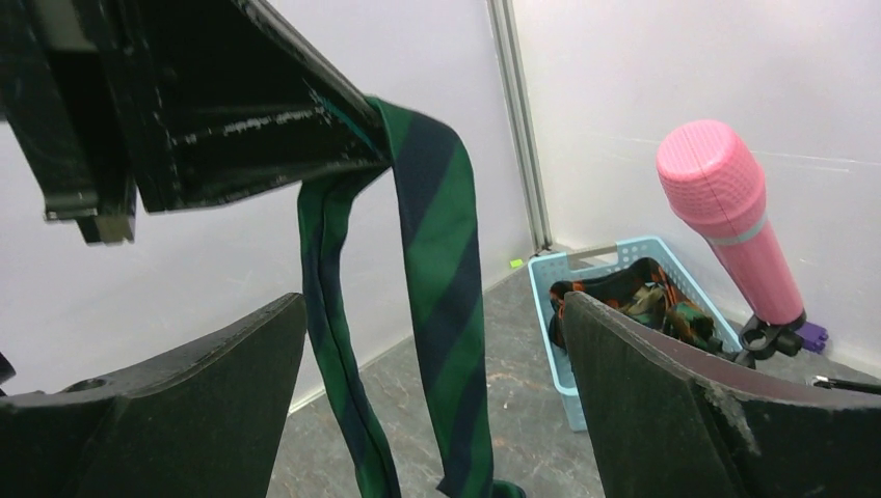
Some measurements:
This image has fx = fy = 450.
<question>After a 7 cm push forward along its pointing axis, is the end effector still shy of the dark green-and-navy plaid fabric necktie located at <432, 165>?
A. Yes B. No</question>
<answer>B</answer>
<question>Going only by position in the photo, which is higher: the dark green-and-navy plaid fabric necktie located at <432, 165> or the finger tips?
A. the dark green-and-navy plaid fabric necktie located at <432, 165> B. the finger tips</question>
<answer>A</answer>
